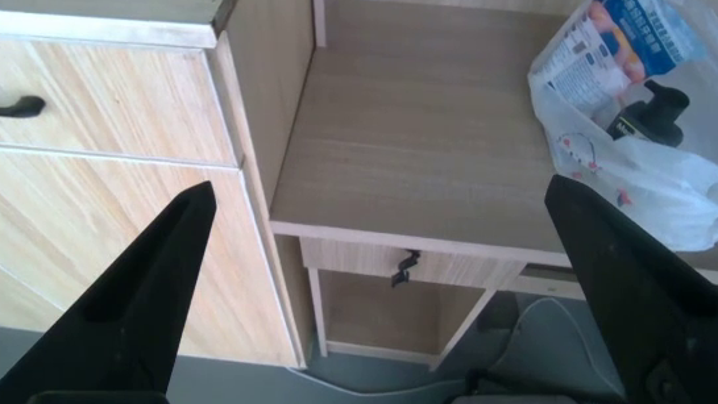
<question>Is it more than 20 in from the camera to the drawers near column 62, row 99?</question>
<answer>no</answer>
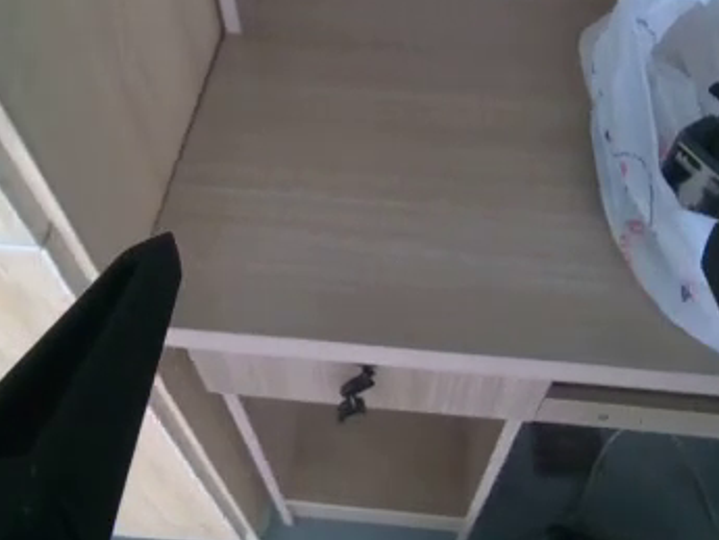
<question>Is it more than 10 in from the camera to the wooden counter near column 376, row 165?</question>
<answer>yes</answer>
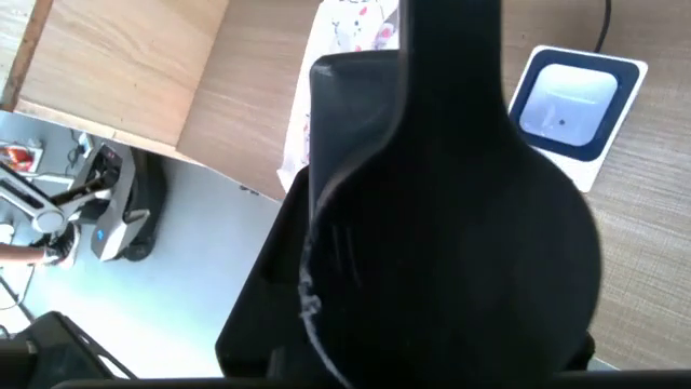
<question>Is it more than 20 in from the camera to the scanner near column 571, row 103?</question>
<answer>no</answer>
